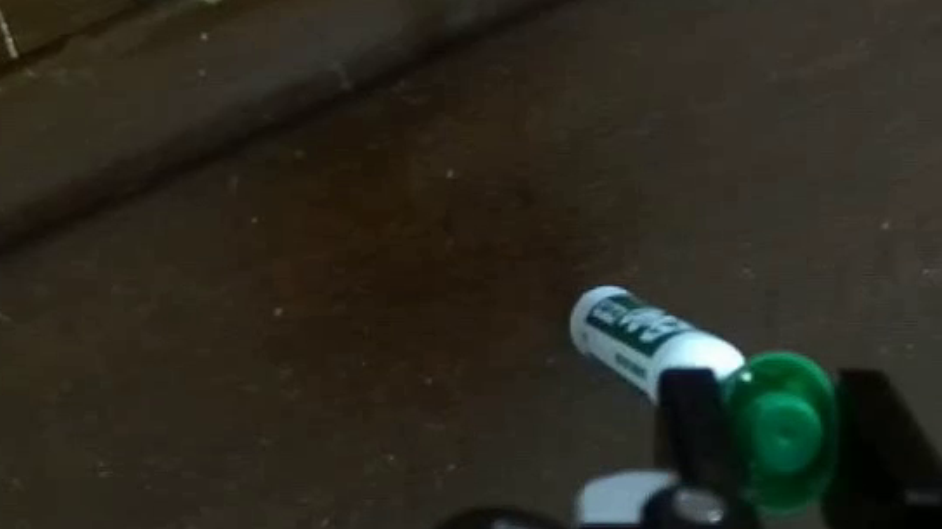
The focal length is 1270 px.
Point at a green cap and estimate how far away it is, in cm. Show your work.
Position in the image: (781, 432)
Endpoints: (772, 353), (801, 508)
Apparent span = √((801 − 772)² + (508 − 353)²) = 158 px
Real span ≈ 2.0 cm
Depth = focal length × real span / apparent span = 1270 × 2.0 / 158 = 16.1 cm
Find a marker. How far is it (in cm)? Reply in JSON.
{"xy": [634, 339], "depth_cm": 26.6}
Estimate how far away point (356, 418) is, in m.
0.304
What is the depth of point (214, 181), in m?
0.293
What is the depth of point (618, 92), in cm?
30.3
